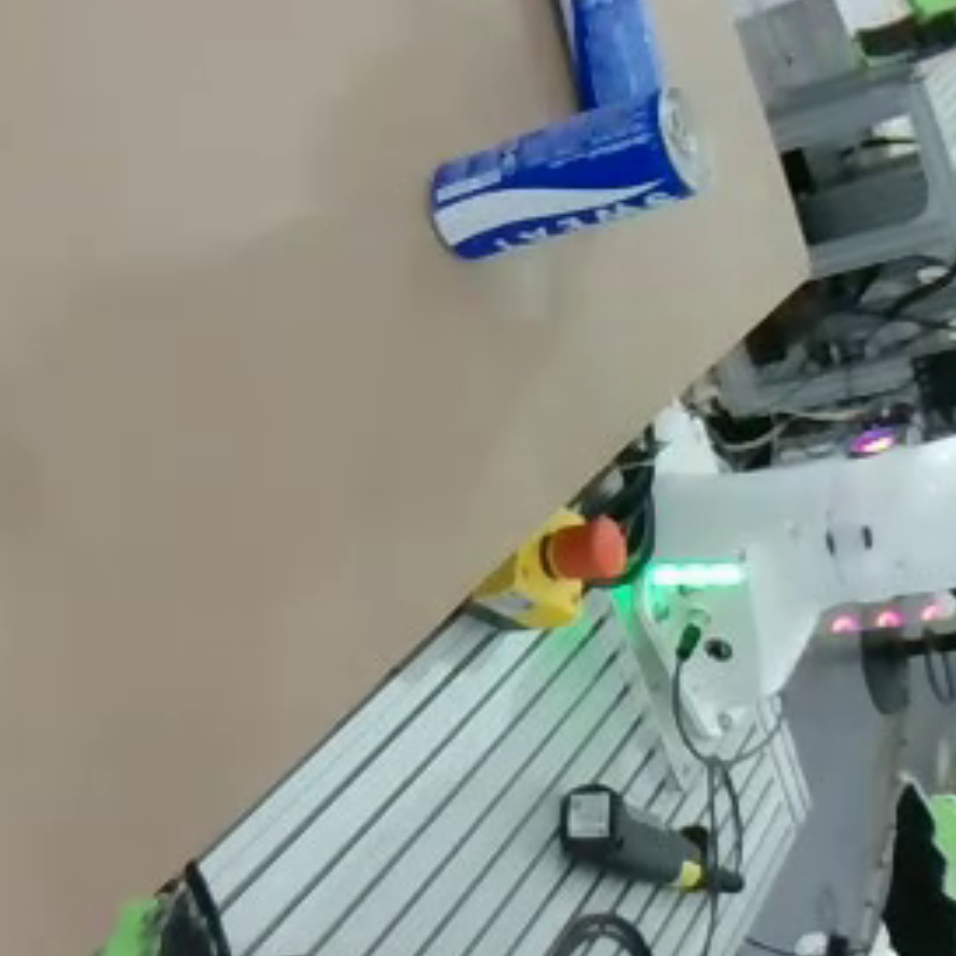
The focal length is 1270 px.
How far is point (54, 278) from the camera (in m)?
0.423
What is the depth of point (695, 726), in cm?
101.8
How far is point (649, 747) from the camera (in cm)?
98.7
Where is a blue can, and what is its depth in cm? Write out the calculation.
Pixel: (604, 166)
Edges: (550, 131), (580, 228)
Apparent size = √((580 - 550)² + (228 - 131)²) = 102 px
Real size ≈ 4.8 cm
Distance = focal length · real size / apparent size = 1270 · 4.8 / 102 = 59.8 cm
